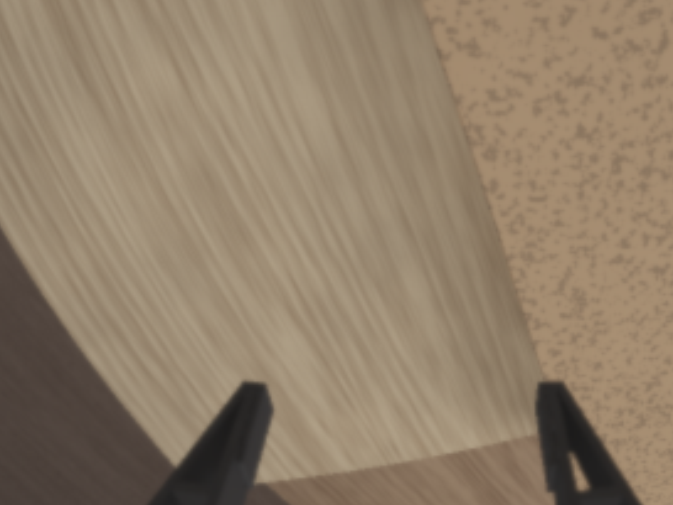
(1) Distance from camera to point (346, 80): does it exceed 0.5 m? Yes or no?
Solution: no
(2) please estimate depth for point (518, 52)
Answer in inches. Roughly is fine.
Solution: ~5 in
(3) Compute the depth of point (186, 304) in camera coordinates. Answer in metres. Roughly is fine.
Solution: ~0.28 m
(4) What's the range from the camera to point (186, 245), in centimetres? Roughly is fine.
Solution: ~26 cm
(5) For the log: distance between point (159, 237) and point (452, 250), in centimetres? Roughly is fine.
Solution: ~13 cm
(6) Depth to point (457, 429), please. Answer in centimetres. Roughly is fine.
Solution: ~31 cm
